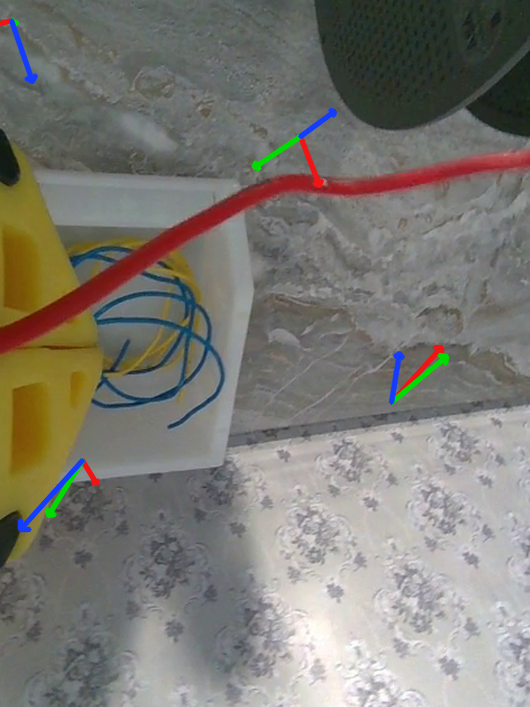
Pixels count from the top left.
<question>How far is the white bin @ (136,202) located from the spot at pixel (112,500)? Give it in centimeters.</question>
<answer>25.6 centimeters</answer>
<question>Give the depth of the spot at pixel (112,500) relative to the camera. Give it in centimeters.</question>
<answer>41.7 centimeters</answer>
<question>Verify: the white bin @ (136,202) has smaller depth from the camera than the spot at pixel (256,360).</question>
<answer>yes</answer>
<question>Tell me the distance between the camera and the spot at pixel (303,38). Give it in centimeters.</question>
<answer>27.0 centimeters</answer>
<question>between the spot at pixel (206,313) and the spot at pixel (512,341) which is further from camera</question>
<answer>the spot at pixel (512,341)</answer>
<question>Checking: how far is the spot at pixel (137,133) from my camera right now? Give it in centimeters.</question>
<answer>27.9 centimeters</answer>
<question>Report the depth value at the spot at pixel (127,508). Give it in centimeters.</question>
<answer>41.2 centimeters</answer>
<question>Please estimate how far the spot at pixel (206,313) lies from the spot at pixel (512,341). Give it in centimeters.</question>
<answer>31.9 centimeters</answer>
